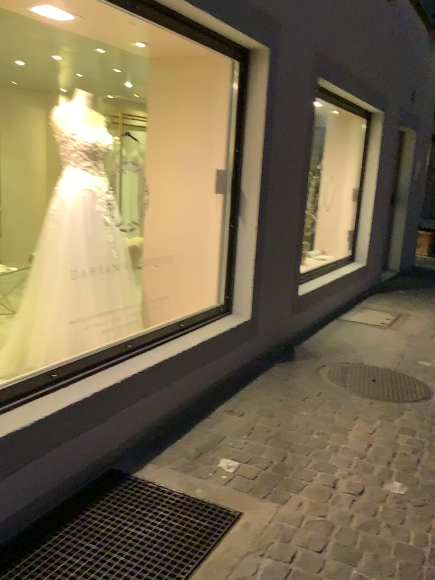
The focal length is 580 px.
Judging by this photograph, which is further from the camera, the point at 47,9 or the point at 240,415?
the point at 240,415

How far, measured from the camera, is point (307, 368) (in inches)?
160

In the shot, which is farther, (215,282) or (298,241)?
(298,241)

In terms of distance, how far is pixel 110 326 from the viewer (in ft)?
11.4

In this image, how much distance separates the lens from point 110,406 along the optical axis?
2592 millimetres

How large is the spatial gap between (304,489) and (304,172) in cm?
254

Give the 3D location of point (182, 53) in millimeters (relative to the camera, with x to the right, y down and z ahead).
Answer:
(-222, -1506, 3735)

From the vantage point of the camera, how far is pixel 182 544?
2.09 m

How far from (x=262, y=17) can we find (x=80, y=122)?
1.22 metres

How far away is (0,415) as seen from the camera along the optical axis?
209 centimetres

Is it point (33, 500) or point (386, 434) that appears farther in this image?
point (386, 434)

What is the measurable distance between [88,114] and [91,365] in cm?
157

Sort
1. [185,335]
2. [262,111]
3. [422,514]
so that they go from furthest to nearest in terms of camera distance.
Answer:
[262,111]
[185,335]
[422,514]

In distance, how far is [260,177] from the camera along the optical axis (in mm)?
3755

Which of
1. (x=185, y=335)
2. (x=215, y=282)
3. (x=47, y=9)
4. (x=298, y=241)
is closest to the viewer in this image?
(x=47, y=9)

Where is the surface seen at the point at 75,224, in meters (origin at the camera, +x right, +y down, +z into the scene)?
(-0.84, -0.39, 3.45)

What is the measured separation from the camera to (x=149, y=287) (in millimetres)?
4033

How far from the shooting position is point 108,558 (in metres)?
1.99

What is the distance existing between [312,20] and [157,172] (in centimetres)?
155

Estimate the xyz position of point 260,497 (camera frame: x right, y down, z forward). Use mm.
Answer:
(176, 862, 2419)

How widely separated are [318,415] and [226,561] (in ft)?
4.62

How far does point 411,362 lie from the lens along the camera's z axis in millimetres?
4308

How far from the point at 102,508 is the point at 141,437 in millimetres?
593
